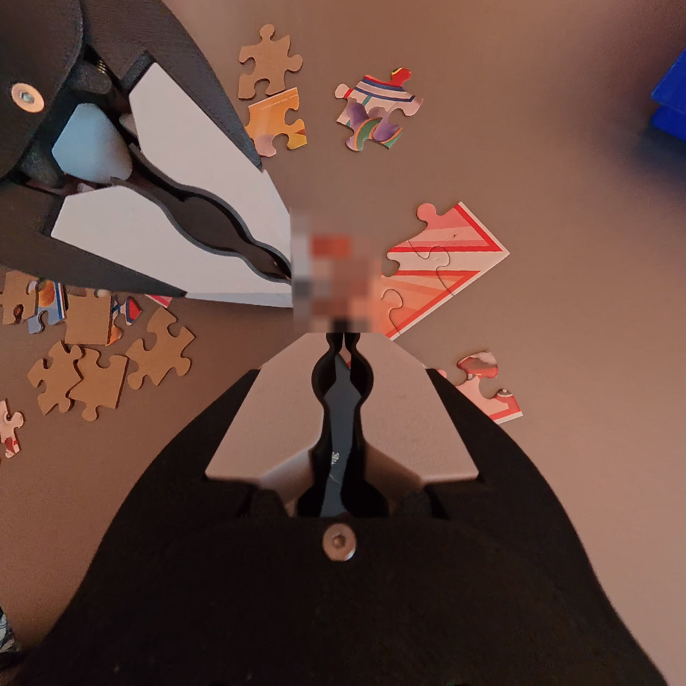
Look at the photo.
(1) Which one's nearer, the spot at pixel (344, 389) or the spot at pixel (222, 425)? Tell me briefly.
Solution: The spot at pixel (222, 425), by the look of it.
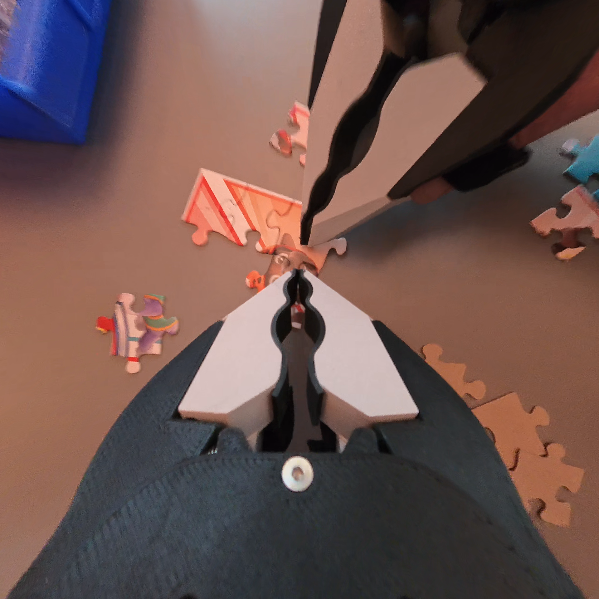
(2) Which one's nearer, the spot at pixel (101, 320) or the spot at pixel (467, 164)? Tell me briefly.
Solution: The spot at pixel (467, 164), by the look of it.
